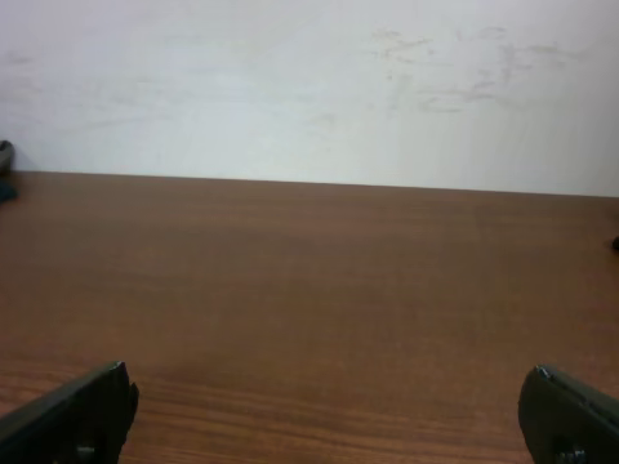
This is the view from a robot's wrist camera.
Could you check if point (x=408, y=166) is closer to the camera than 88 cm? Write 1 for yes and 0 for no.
1
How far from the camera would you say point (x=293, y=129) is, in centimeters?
60.2 cm
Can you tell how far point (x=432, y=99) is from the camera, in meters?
0.553 m
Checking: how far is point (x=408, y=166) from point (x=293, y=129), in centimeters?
17.4 cm
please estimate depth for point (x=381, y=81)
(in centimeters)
55.3 cm
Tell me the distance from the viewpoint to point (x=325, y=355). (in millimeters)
332 mm
